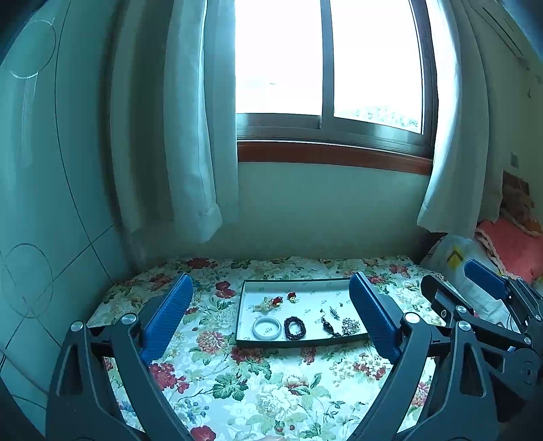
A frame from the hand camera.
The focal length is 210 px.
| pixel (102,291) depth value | 0.547 m. |
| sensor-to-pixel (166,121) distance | 0.428 m. |
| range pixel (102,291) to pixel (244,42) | 1.099 m. |
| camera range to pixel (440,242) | 0.702 m. |
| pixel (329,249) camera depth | 0.819 m. |
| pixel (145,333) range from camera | 0.068 m. |
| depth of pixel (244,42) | 0.606 m. |
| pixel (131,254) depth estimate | 0.767 m. |
